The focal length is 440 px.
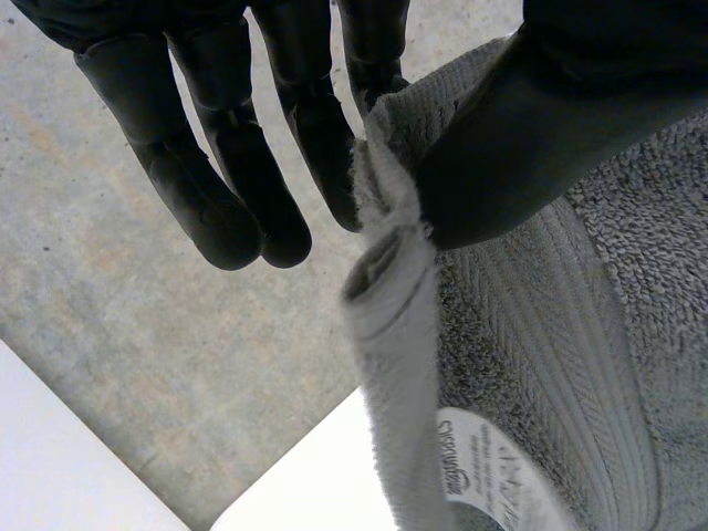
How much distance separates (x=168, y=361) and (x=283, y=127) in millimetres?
405

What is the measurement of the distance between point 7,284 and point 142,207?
0.211 meters

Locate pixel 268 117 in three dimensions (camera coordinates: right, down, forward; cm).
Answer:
(-13.8, -24.1, 68.9)

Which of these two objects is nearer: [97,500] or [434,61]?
[97,500]

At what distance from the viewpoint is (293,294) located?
27.51 inches

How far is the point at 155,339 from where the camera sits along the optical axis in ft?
2.138

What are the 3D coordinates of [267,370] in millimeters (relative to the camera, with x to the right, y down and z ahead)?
(-140, 160, 689)

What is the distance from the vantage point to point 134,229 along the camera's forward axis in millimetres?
645

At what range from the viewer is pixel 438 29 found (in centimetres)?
75.7

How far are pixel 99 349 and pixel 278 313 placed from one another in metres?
0.265

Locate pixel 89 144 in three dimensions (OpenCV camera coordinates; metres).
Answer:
(-0.389, -0.183, 0.630)

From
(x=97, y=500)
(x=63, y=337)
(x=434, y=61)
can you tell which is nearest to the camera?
(x=97, y=500)

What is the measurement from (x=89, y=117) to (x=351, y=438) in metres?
0.593

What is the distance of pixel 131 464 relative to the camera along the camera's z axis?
644mm

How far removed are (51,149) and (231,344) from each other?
384 mm

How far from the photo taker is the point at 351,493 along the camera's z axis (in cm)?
47.4

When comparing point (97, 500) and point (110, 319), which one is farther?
point (110, 319)

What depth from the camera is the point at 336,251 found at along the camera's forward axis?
0.714 m

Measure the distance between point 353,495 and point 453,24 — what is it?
0.760 meters

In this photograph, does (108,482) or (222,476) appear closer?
(108,482)

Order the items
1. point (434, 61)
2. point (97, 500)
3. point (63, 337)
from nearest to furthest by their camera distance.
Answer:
point (97, 500), point (63, 337), point (434, 61)

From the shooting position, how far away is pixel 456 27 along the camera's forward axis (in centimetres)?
76.4

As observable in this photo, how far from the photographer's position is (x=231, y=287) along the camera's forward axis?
2.221ft
